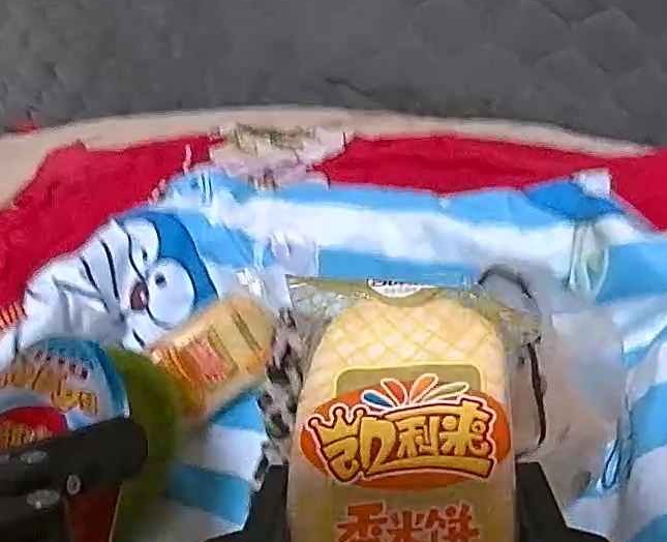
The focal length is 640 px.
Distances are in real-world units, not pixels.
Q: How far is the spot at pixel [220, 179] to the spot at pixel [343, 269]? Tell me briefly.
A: About 4.1 in apart.
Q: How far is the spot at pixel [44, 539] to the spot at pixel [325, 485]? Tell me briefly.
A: About 2.3 in apart.
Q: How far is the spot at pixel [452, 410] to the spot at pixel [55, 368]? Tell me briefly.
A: About 4.9 in apart.
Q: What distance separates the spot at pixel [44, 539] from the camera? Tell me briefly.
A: That's 4.2 in.
